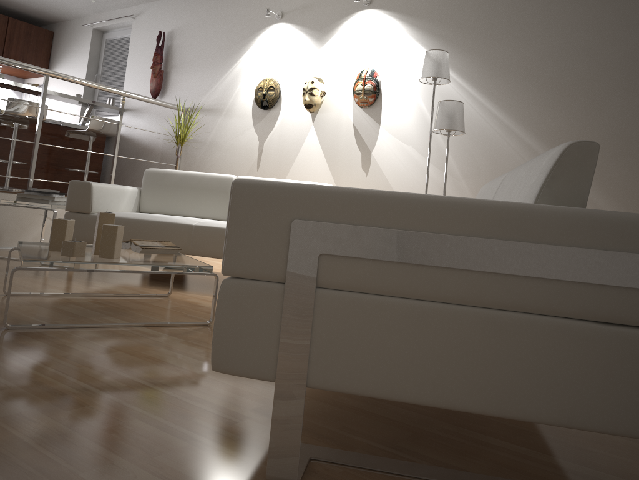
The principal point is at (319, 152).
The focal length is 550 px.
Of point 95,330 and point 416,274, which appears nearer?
point 416,274

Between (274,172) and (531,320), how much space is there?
4111mm

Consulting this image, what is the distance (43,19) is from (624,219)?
8138 mm

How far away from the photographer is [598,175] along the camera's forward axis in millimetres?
3497

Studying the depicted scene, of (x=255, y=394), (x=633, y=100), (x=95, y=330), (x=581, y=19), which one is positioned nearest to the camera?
(x=255, y=394)

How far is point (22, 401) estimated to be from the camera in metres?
1.33

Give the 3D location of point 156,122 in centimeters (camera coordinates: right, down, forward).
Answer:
(-183, -34, 612)

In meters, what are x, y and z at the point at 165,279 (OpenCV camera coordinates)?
(-1.00, 0.82, 3.52)

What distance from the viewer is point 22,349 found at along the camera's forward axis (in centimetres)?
175

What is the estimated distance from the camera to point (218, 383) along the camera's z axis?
160 centimetres

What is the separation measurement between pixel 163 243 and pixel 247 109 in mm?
2777

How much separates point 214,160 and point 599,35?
3.57m

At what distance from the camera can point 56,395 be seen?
139 centimetres

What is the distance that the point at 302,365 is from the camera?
1056 millimetres

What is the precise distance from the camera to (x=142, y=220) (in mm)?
3413

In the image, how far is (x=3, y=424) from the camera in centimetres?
119

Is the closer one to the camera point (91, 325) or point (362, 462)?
point (362, 462)

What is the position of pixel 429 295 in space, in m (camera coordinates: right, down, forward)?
(0.21, 0.27, 1.04)

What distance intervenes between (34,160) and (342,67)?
270 centimetres

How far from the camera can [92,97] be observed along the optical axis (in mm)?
7143

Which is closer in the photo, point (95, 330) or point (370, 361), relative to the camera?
point (370, 361)

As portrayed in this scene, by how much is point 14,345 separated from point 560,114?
3353 millimetres

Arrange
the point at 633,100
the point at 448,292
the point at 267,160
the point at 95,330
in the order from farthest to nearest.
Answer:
the point at 267,160 > the point at 633,100 > the point at 95,330 > the point at 448,292
